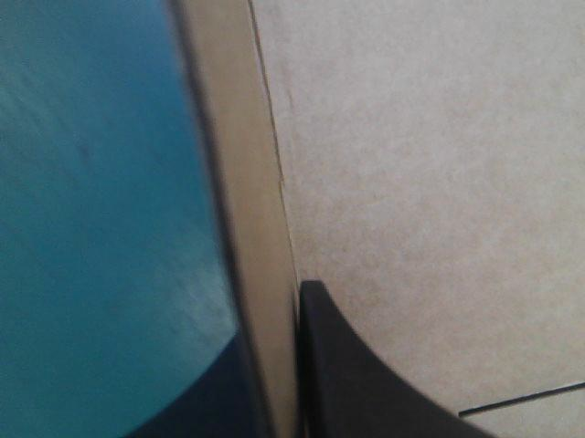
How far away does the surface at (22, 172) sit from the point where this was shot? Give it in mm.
215 millimeters
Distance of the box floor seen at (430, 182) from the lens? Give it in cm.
19.6 centimeters
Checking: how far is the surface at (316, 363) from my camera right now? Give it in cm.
7.9 centimeters
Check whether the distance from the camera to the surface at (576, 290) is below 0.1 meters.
no
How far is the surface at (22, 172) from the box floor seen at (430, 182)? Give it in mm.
188 millimeters
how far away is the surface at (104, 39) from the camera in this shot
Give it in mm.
197 millimeters
